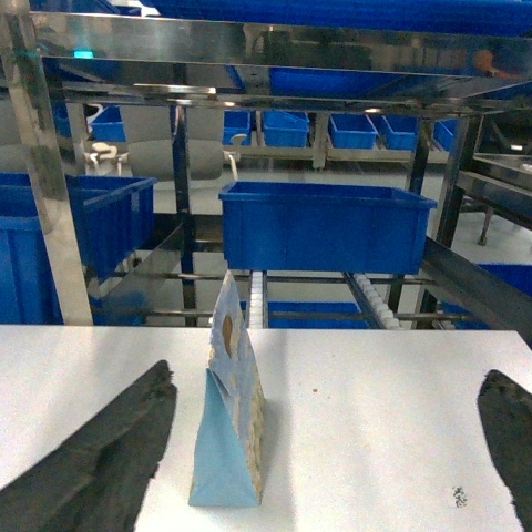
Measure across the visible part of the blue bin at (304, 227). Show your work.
Physical size ≈ 43.0 cm
Edge pixels: (224, 225), (425, 230)
Size in pixels = sqrt((425 - 224)^2 + (230 - 225)^2) = 201 px
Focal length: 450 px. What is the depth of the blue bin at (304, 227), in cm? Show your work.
Depth = focal length * physical size / size in pixels = 450 * 43.0 / 201 = 96.3 cm
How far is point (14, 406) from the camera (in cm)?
45.4
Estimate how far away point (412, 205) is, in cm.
93.8
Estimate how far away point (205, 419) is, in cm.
30.3
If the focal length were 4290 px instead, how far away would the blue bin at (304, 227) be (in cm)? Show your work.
Depth = focal length * physical size / size in pixels = 4290 * 43.0 / 201 = 917.8 cm
